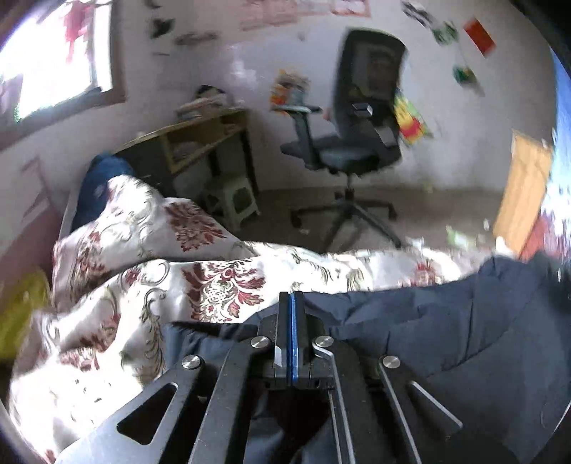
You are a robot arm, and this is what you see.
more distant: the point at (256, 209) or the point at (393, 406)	the point at (256, 209)
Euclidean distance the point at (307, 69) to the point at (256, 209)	1083mm
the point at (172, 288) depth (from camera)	306mm
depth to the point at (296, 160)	1610mm
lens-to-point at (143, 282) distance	290mm
